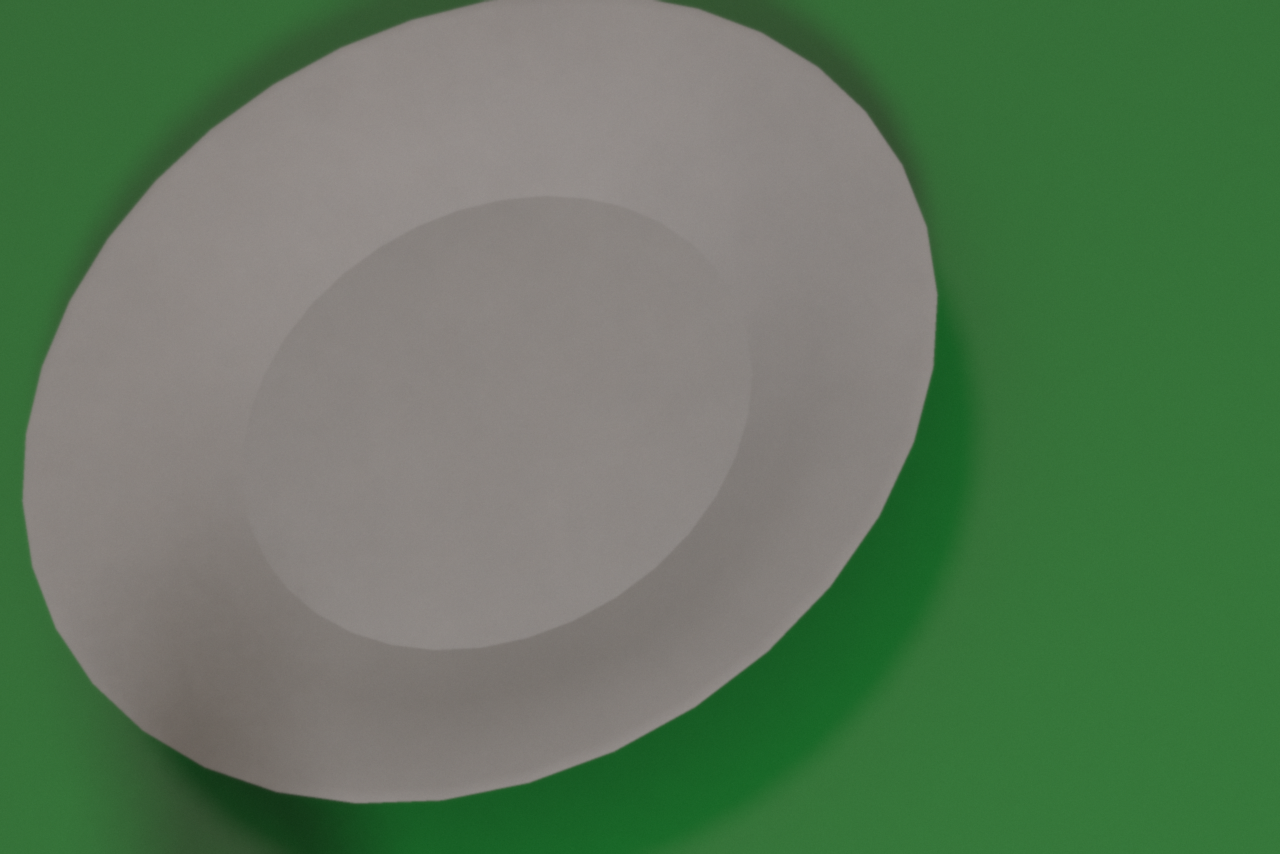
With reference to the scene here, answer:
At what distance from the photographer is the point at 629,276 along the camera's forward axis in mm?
688

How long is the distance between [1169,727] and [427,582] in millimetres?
161

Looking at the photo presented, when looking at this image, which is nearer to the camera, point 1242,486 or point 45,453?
point 1242,486

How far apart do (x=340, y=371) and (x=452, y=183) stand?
5.3cm

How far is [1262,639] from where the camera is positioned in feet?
1.975

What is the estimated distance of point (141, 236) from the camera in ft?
2.338

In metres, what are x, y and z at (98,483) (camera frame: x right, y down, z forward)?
(-0.119, 0.012, 0.683)

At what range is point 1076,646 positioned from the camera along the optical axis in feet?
2.009

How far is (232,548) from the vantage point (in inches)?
26.61

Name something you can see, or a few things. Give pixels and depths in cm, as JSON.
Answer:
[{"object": "plate", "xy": [479, 398], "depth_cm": 68.2}]

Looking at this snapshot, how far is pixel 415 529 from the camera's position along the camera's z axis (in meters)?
0.668

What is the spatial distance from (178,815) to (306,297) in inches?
5.03

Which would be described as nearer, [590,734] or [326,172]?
[590,734]

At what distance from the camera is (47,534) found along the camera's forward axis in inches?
26.45

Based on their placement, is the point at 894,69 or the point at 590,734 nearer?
the point at 590,734

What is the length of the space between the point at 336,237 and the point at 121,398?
0.205 feet

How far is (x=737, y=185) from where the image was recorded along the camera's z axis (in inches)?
27.00

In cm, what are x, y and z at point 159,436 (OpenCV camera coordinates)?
(-10.7, 0.2, 69.2)
